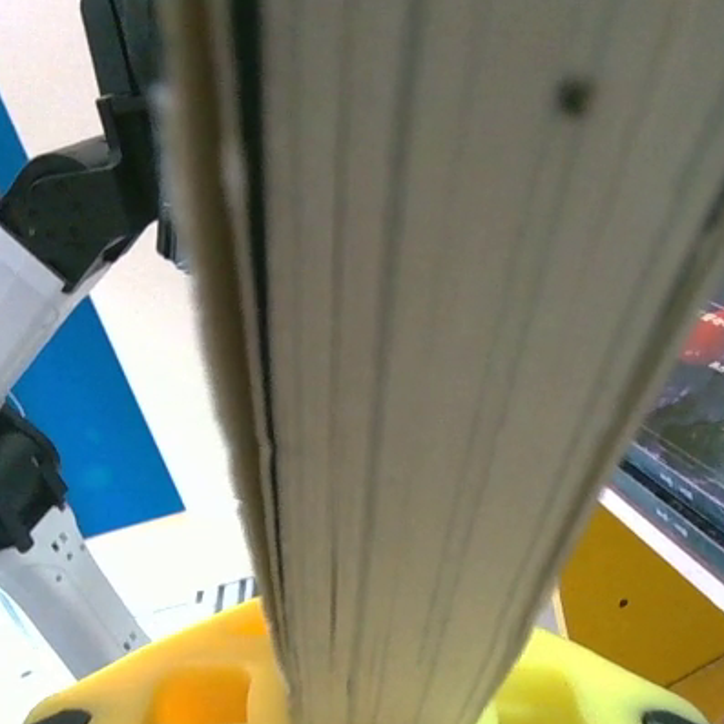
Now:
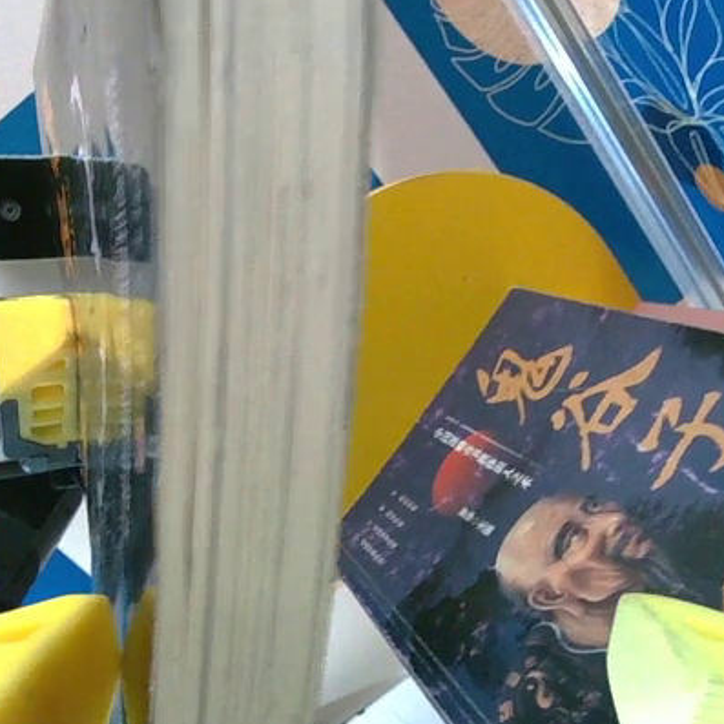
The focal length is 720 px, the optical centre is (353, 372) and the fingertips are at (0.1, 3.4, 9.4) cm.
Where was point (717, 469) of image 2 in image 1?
out of view
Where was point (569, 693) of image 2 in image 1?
out of view
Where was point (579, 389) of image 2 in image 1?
out of view
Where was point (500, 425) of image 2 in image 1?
out of view
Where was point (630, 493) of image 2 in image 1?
out of view
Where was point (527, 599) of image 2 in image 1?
out of view
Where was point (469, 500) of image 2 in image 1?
[722, 358]
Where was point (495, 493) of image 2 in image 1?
out of view
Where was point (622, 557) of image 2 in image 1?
out of view
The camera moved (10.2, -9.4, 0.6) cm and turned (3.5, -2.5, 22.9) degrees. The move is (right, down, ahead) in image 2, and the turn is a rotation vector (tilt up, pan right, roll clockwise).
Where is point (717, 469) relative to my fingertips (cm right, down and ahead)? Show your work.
Same point in image 1: out of view, so can't triangulate
Depth by eye ~ 19.8 cm
Right of the camera = (x - centre x) * depth / focal length = (717 - 353) * 19.8 / 720 = 10.0 cm
Down from the camera = (y - centre y) * depth / focal length = (469 - 372) * 19.8 / 720 = 2.7 cm
From the fingertips = (right, down, depth) - fingertips = (10.0, 2.7, 19.8) - (0.1, 3.4, 9.4) = (9.9, -0.7, 10.4) cm
Would the fingertips close on that exact spot? no
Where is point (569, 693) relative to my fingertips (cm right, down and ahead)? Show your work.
Same point in image 1: out of view, so can't triangulate
Depth by eye ~ 18.1 cm
Right of the camera = (x - centre x) * depth / focal length = (569 - 353) * 18.1 / 720 = 5.4 cm
Down from the camera = (y - centre y) * depth / focal length = (693 - 372) * 18.1 / 720 = 8.1 cm
From the fingertips = (right, down, depth) - fingertips = (5.4, 8.1, 18.1) - (0.1, 3.4, 9.4) = (5.3, 4.7, 8.7) cm
Would the fingertips close on that exact spot? no
